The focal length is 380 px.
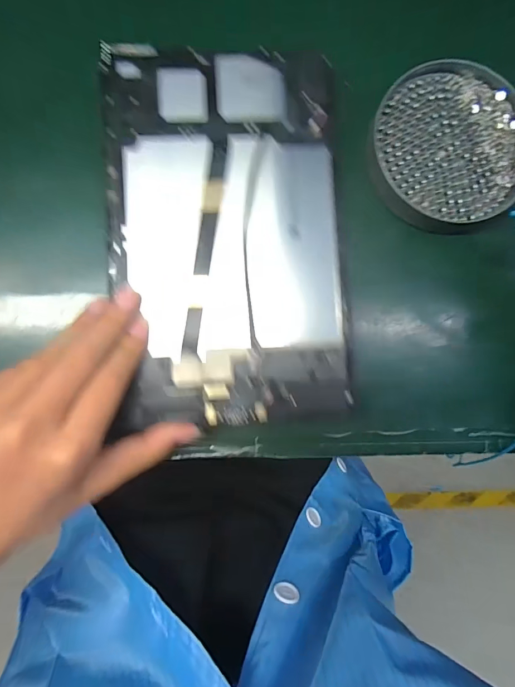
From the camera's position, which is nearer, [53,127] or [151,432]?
[151,432]

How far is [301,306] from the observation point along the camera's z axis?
244mm

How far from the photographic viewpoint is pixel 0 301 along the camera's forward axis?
0.841ft

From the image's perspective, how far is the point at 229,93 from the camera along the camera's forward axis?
24.5cm

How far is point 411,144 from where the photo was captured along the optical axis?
0.879 ft

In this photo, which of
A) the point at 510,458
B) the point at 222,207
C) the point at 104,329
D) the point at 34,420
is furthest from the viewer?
the point at 510,458

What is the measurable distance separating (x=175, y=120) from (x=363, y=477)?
50.0cm

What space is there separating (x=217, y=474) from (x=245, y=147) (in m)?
0.30

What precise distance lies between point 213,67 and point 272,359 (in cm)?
19.3

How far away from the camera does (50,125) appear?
0.27m

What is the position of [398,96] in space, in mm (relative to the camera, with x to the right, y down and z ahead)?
(100, -176, 269)

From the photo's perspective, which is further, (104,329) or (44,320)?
(44,320)

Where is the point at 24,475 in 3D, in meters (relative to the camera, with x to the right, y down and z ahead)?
(-0.112, 0.064, 0.182)

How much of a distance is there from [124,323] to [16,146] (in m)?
0.15

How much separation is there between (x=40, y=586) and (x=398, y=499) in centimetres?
95.2

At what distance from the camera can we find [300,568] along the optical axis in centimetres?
32.7

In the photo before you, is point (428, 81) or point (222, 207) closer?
point (222, 207)

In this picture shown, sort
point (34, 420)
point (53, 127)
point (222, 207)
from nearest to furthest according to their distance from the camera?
point (34, 420) → point (222, 207) → point (53, 127)

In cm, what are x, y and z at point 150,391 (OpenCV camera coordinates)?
(-6.6, 3.0, 23.5)

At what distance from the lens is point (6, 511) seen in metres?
0.19

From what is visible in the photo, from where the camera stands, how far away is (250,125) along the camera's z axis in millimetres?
247

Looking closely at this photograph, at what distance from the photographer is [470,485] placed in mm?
1085
